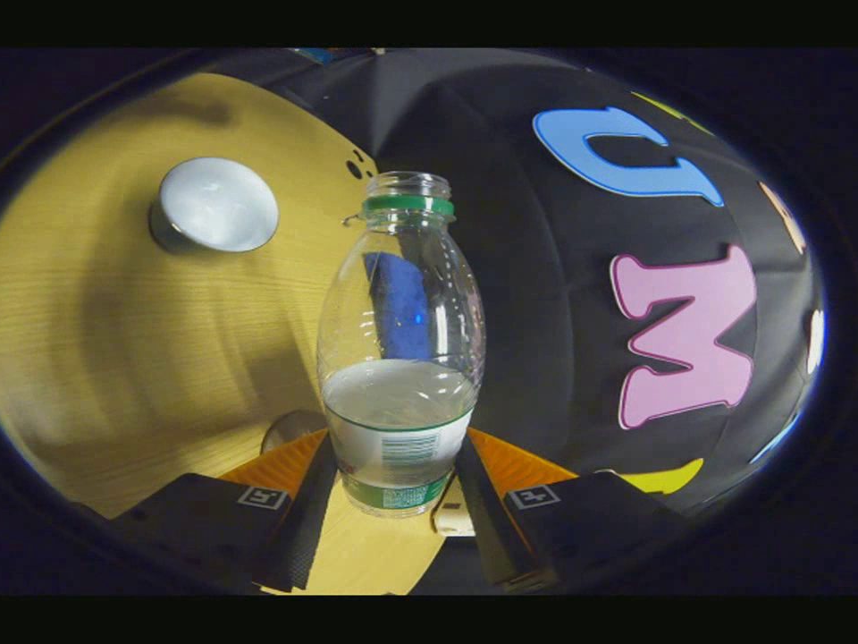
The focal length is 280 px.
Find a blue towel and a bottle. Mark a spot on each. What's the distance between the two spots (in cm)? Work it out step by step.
Blue towel: at (397, 275), depth: about 8.7 cm
Bottle: at (400, 351), depth: about 8.9 cm
Offset across the image: about 2.7 cm
Depth offset = 8.9 - 8.7 = 0.2 cm
Distance = sqrt(offset across the image^2 + depth offset^2) = sqrt(2.7^2 + 0.2^2) = 2.7 cm
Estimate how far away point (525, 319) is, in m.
0.445
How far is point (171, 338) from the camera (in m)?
0.101
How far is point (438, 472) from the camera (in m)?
0.113
